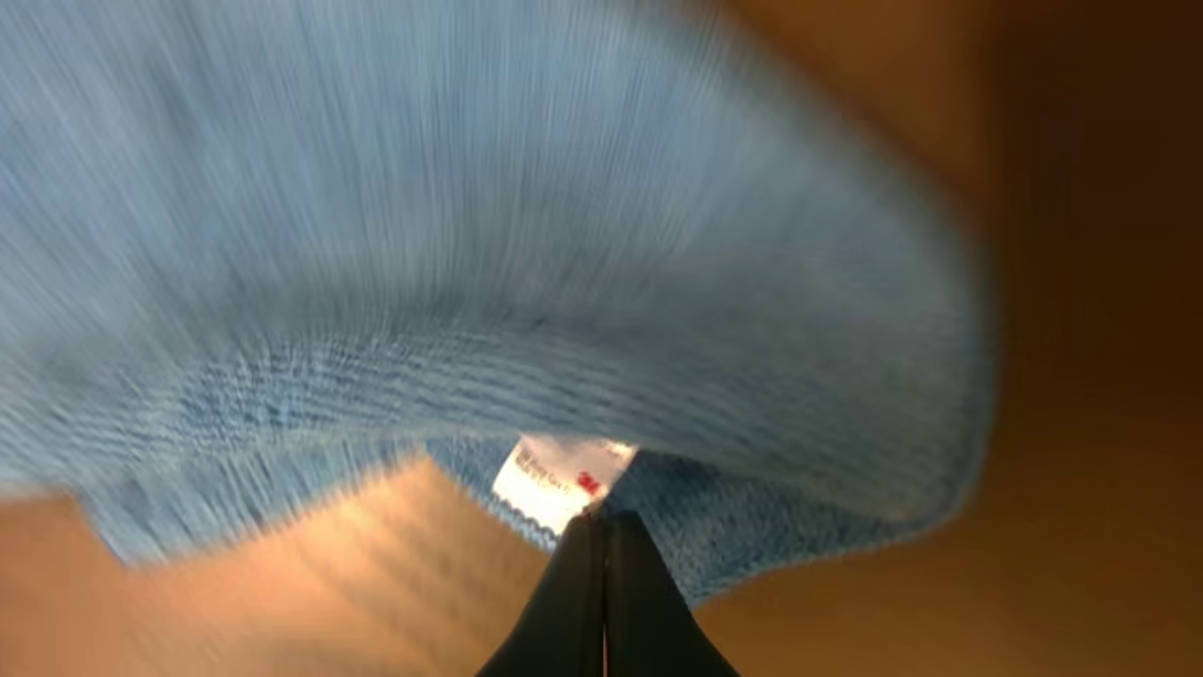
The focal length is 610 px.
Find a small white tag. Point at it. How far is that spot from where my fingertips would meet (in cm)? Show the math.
Where the fingertips would meet: at (594, 559), depth ≈ 9.5 cm
Small white tag: at (561, 471), depth ≈ 13.7 cm
Forward = object depth − fingertip depth = 13.7 − 9.5 = 4.2 cm
Right of the fingertips ≈ -0.8 cm
Down from the fingertips ≈ -0.5 cm
Distance = √(forward² + right² + down²) = √(4.2² + (-0.8)² + (-0.5)²) = 4.3 cm
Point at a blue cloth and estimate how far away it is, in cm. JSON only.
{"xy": [406, 226], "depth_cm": 13.2}
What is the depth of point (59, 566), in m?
0.152
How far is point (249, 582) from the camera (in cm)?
14.8
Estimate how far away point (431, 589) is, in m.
0.144
